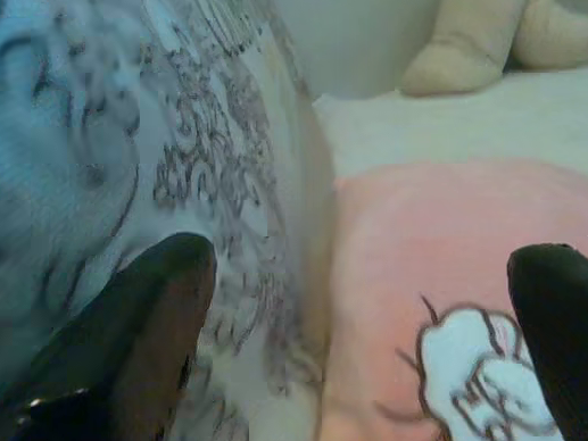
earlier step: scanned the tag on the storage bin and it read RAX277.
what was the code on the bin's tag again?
RAX277
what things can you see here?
pink cushion, patterned fabric item, beige plush-looking feet
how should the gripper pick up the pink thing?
pinch a soft edge or corner gently and lift it slowly, since it looks like squishy fabric.
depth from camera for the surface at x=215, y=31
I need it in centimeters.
26.4
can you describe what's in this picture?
a pink cushion-like item with a white cartoon print lies next to a pale, dark-patterned fabric item, with what look like beige plush feet behind them and dark gripper fingers in front.
